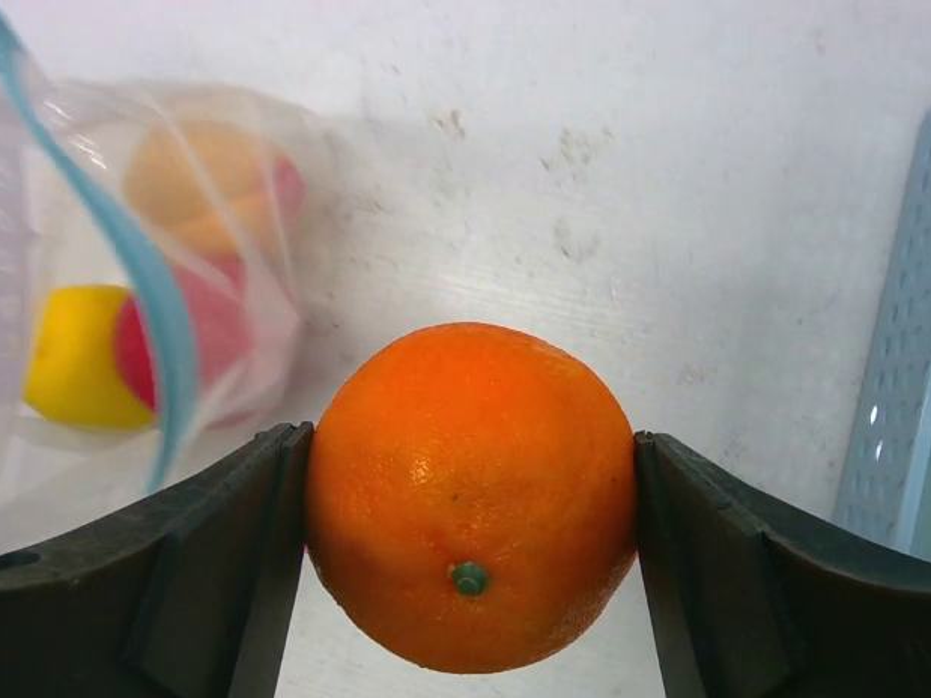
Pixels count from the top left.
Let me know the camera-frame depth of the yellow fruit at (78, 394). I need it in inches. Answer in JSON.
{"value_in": 11.9}

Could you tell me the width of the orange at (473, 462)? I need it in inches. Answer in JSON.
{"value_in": 2.6}

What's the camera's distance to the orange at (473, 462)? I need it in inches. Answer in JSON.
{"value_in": 4.6}

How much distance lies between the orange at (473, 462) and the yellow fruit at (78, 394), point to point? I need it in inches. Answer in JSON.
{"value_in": 10.4}

